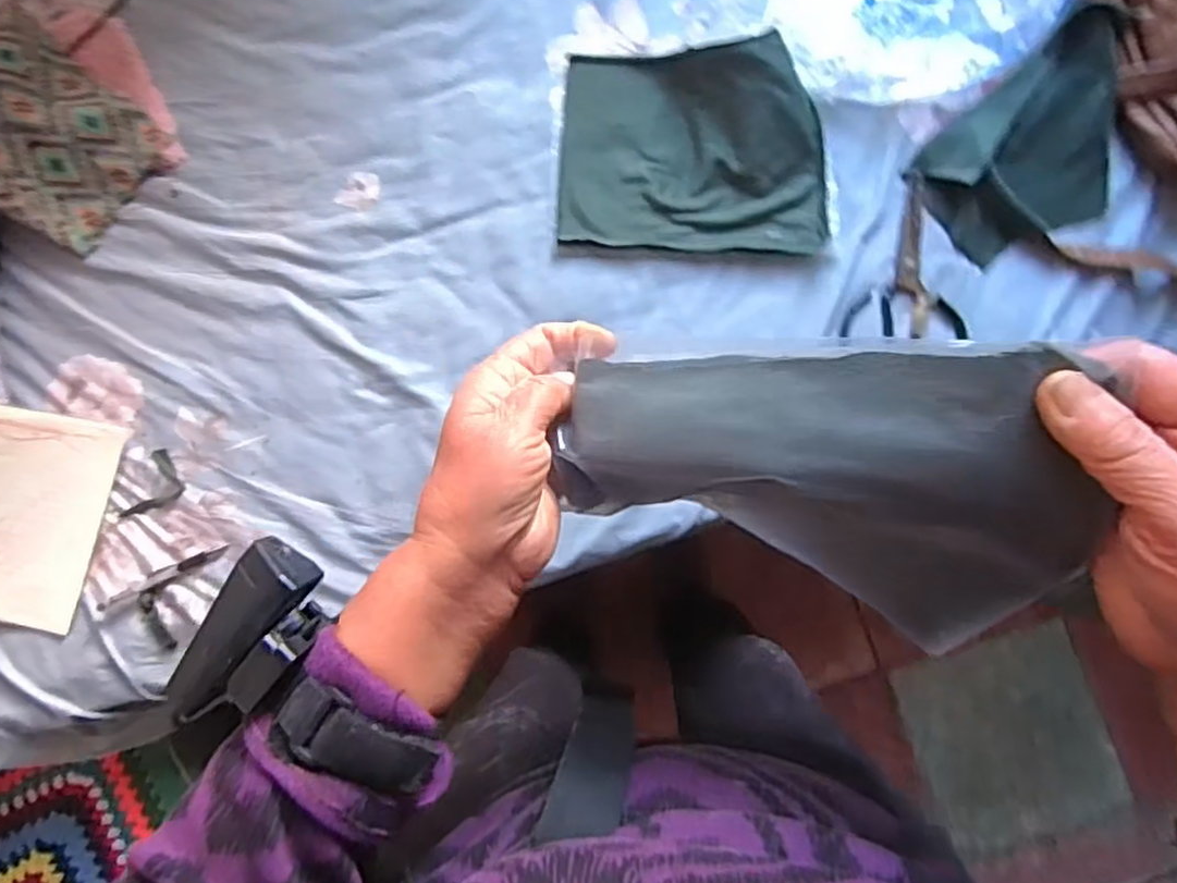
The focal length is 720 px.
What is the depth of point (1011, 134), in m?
0.680
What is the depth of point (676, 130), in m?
0.706
